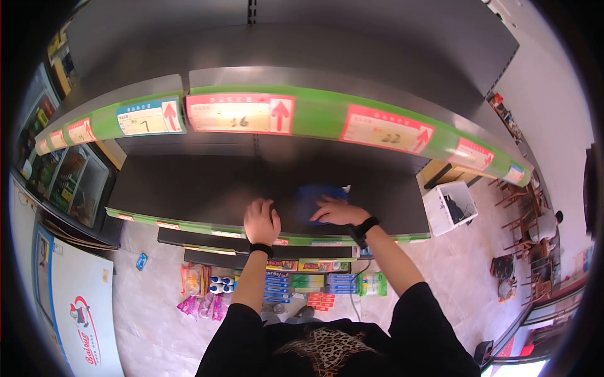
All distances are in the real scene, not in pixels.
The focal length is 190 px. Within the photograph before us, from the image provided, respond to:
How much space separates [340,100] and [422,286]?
0.367 m

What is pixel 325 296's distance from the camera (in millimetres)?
1193

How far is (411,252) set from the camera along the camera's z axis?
1483 mm

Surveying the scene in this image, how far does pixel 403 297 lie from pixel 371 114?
1.138 ft

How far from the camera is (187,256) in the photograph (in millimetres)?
1106

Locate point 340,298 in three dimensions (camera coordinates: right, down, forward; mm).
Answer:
(255, 778, 1243)

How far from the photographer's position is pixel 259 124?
0.490 ft

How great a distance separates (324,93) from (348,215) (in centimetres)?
34.9

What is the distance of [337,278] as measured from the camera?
3.877 feet

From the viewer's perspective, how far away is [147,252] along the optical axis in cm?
114.2

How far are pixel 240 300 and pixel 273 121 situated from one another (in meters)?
0.299

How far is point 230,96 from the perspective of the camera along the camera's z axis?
12.8cm

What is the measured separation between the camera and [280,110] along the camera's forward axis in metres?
0.139

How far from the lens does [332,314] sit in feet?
3.827

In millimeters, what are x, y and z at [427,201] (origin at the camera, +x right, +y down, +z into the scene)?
(1165, 85, 1589)

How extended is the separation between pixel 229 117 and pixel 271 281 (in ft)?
4.216

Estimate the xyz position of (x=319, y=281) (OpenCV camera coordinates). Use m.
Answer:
(0.097, 0.617, 1.232)
